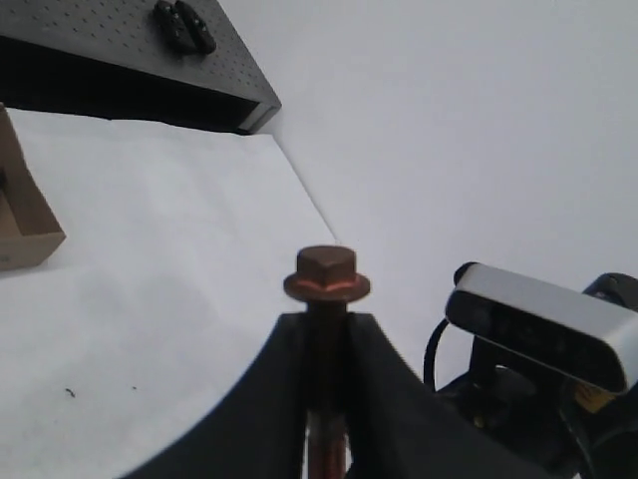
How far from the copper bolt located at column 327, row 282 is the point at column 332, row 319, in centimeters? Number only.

0.8

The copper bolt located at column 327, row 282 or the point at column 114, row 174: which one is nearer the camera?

copper bolt located at column 327, row 282

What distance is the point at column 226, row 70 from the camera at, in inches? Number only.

33.2

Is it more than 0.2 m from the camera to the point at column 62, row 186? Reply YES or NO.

YES

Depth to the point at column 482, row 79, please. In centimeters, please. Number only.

76.3

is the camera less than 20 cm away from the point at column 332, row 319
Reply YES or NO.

YES

